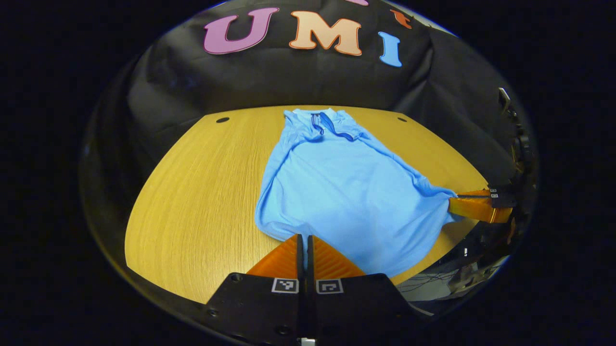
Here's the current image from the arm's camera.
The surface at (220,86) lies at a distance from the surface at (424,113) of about 121 cm.
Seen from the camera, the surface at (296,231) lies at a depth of 18 cm.
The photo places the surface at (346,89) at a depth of 61 cm.
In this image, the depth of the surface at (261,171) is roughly 28 cm.
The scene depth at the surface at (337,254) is 11 cm.
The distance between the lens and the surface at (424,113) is 75 cm.
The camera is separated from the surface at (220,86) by 47 cm.
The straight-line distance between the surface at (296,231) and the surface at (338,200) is 9 cm.
